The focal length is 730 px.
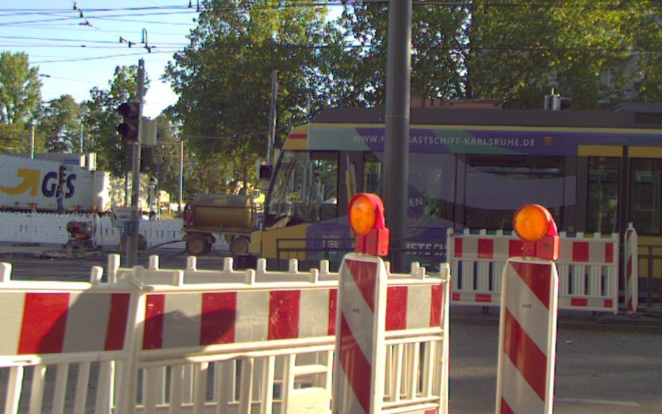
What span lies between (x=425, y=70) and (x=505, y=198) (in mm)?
19833

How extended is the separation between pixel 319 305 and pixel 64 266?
13711 millimetres

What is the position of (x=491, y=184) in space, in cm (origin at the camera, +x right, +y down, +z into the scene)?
(272, -36, 1269)

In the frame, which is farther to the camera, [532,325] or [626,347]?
[626,347]

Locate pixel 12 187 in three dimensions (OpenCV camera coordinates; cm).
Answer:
(-1844, -111, 4073)

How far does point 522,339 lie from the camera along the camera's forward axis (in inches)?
166

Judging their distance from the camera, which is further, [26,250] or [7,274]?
[26,250]

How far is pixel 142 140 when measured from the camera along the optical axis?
1085cm

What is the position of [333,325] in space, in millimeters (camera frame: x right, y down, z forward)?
(10, 631, 4032)

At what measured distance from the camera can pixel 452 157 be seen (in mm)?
14994

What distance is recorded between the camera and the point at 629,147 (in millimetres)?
12613

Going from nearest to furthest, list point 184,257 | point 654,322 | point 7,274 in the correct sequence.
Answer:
point 654,322 < point 7,274 < point 184,257

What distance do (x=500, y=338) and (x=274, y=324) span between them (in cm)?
138

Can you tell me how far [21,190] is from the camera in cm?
4141

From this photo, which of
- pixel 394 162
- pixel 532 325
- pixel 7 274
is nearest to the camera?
pixel 532 325

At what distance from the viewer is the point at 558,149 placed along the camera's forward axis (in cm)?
1267

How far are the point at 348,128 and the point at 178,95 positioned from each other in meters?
35.3

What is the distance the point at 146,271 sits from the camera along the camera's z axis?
15.6 meters

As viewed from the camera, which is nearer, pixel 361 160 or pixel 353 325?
pixel 353 325

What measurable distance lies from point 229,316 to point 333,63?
103 ft

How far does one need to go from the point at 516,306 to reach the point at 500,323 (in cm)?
14

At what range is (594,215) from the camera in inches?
495

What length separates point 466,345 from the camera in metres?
9.27
